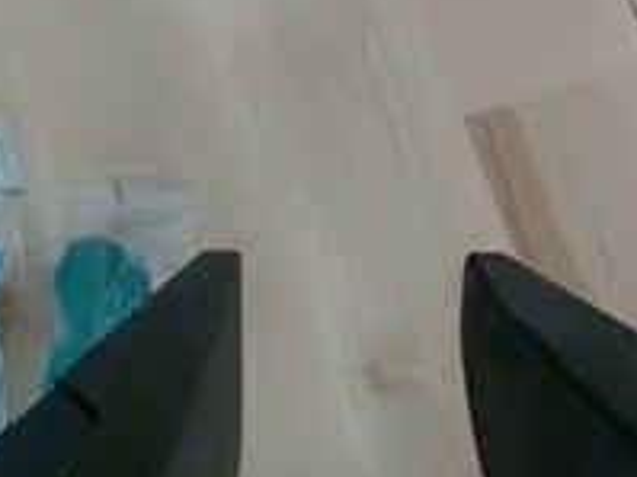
the spot at pixel column 107, row 78 depth estimate = 9.1 inches.
the spot at pixel column 545, row 113 depth estimate = 8.7 inches.
the spot at pixel column 257, row 392 depth estimate = 8.4 inches.
the spot at pixel column 497, row 468 depth estimate = 3.9 inches.
the spot at pixel column 616, row 11 depth estimate = 8.9 inches.
